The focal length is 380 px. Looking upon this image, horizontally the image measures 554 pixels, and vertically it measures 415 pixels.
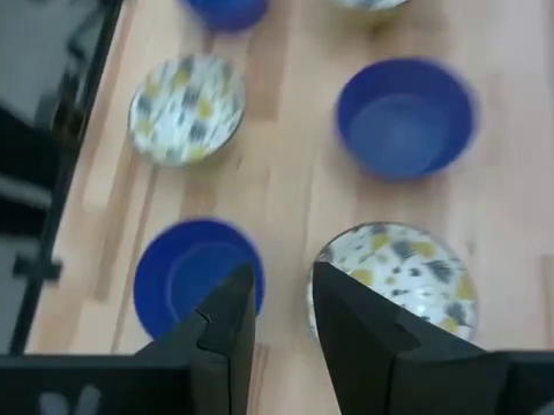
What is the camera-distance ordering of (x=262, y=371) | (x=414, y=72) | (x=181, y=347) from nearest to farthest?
(x=181, y=347), (x=262, y=371), (x=414, y=72)

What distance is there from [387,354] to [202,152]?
0.357 metres

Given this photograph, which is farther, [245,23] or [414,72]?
[245,23]

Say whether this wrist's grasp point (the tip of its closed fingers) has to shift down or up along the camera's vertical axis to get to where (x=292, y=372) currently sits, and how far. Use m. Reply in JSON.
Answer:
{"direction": "down", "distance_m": 0.123}

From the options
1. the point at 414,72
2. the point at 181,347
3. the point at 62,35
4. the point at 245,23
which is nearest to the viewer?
the point at 181,347

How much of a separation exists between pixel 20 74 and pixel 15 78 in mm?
28

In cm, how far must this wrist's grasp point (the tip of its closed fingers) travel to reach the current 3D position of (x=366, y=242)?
23.5

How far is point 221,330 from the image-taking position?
66 mm

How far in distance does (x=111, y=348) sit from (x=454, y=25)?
1.562 ft

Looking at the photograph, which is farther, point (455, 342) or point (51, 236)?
point (51, 236)

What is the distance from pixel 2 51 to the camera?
5.280 feet

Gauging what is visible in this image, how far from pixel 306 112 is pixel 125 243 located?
0.766 ft

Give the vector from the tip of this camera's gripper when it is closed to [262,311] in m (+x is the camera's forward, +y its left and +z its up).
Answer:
(0.232, 0.015, -0.076)

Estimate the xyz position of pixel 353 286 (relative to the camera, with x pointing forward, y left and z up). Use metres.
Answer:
(0.089, -0.018, -0.018)

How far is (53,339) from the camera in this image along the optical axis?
357 millimetres

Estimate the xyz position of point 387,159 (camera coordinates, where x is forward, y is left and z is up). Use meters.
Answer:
(0.365, -0.104, 0.045)

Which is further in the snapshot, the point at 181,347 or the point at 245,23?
the point at 245,23

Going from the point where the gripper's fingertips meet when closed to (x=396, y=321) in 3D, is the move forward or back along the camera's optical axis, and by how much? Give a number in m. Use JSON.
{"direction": "back", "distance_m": 0.038}

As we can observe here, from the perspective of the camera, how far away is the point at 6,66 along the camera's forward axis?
1578 millimetres

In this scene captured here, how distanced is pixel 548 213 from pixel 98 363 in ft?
1.287

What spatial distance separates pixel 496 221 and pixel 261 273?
0.210 m

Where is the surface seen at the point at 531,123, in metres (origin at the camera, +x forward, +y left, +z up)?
(0.363, -0.233, 0.077)

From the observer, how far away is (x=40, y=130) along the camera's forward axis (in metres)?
0.380

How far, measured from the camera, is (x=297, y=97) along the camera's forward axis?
403mm

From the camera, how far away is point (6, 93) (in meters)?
1.531

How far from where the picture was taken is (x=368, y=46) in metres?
0.410

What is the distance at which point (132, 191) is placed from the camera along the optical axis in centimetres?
39.5
